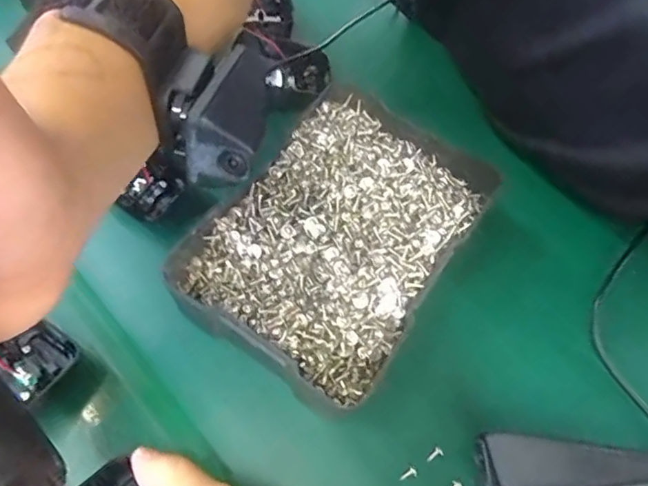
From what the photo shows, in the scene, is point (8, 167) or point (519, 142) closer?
point (8, 167)

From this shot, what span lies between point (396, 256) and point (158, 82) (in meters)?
0.136

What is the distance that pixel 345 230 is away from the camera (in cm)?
27.5

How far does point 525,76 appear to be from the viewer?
287 millimetres

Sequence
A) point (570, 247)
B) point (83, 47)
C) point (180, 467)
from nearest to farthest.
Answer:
point (83, 47) → point (180, 467) → point (570, 247)

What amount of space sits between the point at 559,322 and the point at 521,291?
0.092 ft

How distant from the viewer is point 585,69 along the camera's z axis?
0.824 ft

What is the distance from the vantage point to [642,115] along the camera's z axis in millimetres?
242

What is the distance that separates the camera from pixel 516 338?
307 mm

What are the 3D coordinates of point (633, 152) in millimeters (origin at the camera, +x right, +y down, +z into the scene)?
(158, -46, 263)

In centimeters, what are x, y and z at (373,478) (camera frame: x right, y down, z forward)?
(2.6, 12.0, 26.7)

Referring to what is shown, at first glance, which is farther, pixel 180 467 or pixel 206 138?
pixel 180 467

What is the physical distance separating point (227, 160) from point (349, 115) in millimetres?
126

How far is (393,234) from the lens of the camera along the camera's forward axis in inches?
10.70

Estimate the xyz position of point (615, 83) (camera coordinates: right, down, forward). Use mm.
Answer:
(137, -75, 243)

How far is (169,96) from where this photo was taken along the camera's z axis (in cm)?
20.4

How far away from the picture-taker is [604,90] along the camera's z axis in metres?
0.250

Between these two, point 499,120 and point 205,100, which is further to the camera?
point 499,120

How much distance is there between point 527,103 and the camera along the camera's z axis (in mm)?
306

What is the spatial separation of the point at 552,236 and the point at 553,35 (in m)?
0.127

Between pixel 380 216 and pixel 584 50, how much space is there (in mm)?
125

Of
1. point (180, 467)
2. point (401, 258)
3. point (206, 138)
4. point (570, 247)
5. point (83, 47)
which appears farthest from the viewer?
point (570, 247)

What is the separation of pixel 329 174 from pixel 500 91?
5.02 inches
